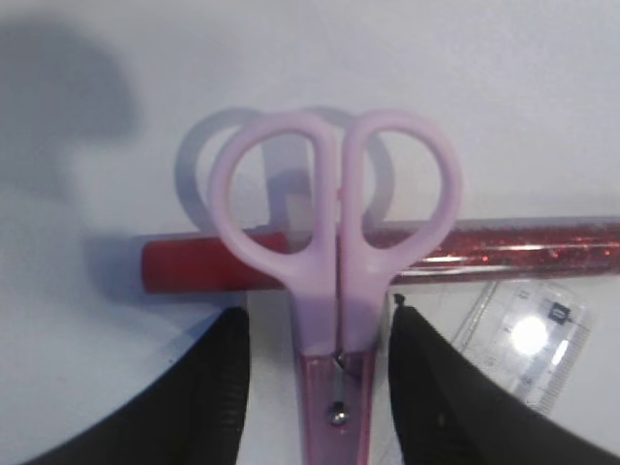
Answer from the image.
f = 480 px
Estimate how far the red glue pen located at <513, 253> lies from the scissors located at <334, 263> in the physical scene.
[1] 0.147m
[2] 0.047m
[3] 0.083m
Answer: [2]
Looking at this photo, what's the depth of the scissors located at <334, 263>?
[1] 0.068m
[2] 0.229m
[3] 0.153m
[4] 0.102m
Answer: [4]
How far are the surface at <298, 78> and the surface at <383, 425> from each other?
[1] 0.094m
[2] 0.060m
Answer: [1]
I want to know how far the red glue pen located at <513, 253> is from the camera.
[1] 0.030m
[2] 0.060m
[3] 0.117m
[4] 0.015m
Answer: [3]
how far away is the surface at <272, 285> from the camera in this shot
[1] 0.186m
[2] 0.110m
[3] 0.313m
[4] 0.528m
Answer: [2]
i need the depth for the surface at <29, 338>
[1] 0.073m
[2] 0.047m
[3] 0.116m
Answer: [3]
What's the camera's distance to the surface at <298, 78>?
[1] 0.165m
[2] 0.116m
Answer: [2]
